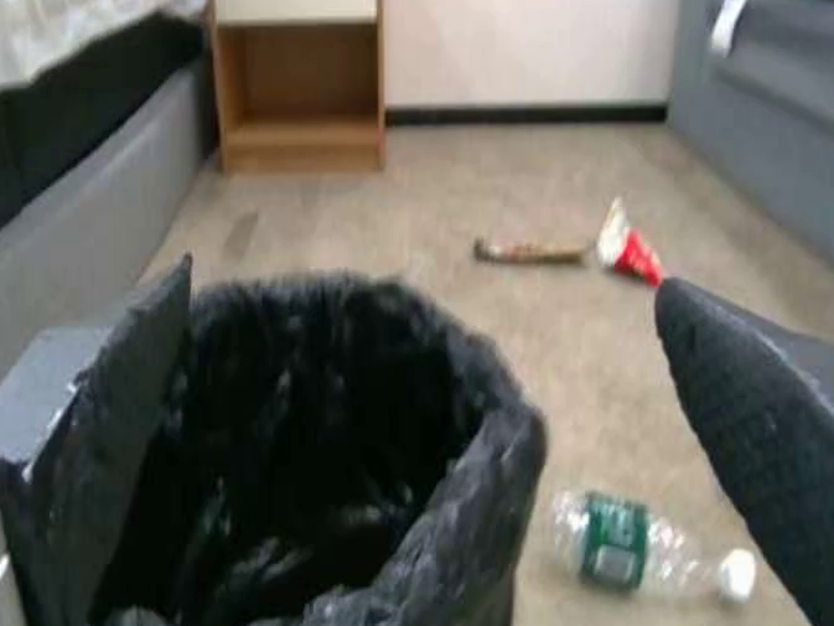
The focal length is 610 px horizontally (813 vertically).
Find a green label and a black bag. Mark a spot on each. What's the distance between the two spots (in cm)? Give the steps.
Green label: at (618, 523), depth ≈ 56.9 cm
Black bag: at (279, 492), depth ≈ 44.8 cm
Gap in the image plane ≈ 30.5 cm
Depth gap = 56.9 − 44.8 = 12.1 cm
Distance = √(gap in the image plane² + depth gap²) = √(30.5² + 12.1²) = 32.8 cm
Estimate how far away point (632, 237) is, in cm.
110.0
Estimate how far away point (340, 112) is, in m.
1.64
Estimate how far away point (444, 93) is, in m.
1.75
